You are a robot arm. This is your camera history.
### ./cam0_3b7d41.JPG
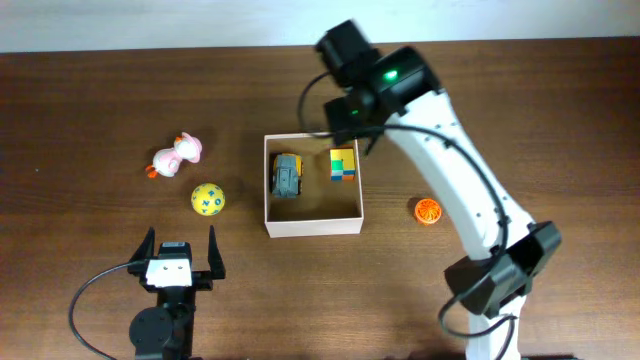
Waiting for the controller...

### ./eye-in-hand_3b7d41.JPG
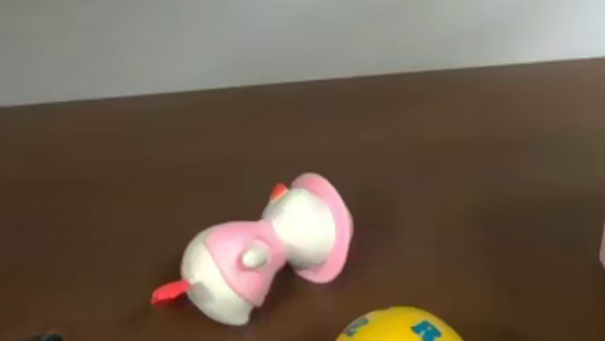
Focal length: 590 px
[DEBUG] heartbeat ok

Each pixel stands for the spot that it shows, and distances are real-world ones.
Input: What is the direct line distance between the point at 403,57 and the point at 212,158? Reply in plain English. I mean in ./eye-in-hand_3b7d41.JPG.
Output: A straight line from the point at 403,57 to the point at 212,158 would be 0.229 m long.
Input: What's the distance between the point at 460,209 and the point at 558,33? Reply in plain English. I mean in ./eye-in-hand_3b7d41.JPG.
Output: Straight-line distance, the point at 460,209 to the point at 558,33: 0.281 m.
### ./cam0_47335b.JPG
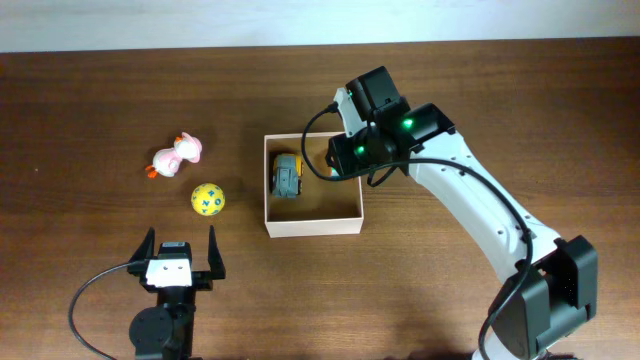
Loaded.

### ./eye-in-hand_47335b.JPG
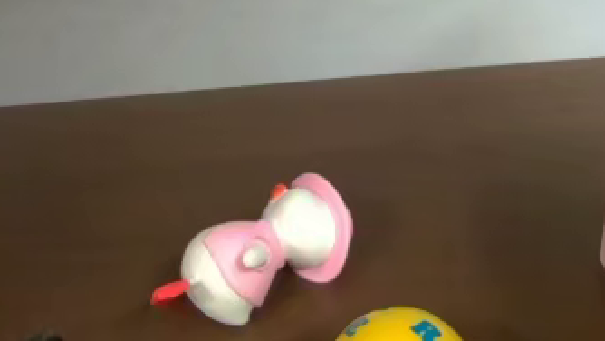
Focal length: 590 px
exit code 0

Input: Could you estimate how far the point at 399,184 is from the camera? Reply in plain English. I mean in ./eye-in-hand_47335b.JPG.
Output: The distance from the camera to the point at 399,184 is 0.438 m.
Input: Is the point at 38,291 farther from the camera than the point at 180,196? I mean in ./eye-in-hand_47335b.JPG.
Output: No
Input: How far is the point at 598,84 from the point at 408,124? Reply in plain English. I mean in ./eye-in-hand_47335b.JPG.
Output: The point at 598,84 and the point at 408,124 are 0.185 m apart.
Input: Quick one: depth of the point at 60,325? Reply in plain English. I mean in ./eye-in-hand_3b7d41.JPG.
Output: The point at 60,325 has a depth from the camera of 0.375 m.
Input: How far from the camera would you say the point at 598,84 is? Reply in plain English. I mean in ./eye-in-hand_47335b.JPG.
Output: In camera coordinates, the point at 598,84 has a depth of 0.521 m.
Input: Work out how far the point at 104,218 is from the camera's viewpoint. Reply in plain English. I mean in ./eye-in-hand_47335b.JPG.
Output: The photo places the point at 104,218 at a depth of 0.472 m.
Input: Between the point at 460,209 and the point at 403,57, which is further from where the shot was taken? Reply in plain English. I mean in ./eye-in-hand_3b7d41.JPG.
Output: Comparing the point at 460,209 and the point at 403,57, the more distant object is the point at 403,57.
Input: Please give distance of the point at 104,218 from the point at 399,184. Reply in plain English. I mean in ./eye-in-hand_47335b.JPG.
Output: The real-world distance between the point at 104,218 and the point at 399,184 is approximately 0.229 m.
